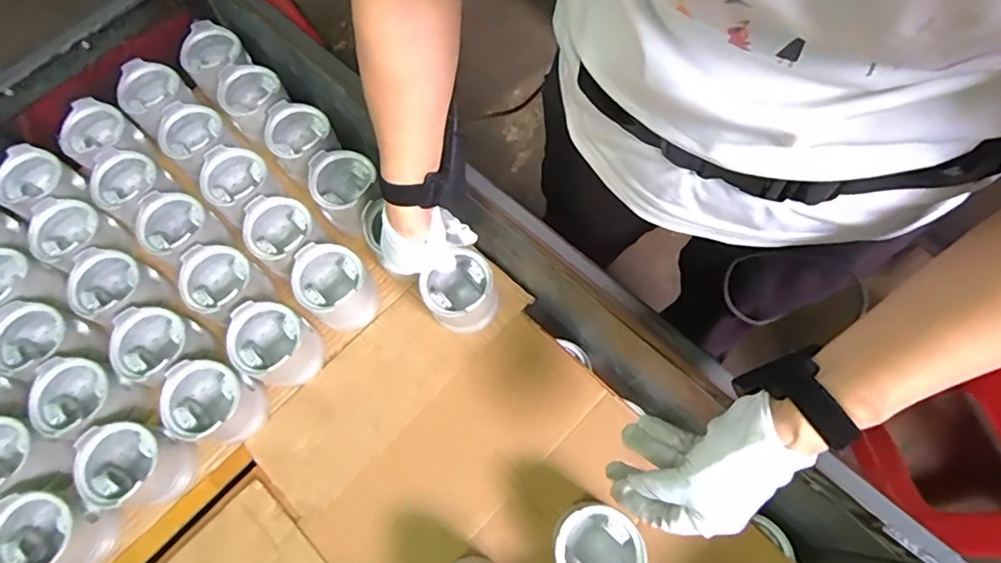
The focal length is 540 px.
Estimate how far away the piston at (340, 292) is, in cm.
66.5
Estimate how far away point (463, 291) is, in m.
0.600
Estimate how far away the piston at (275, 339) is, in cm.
63.9
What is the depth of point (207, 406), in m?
0.579
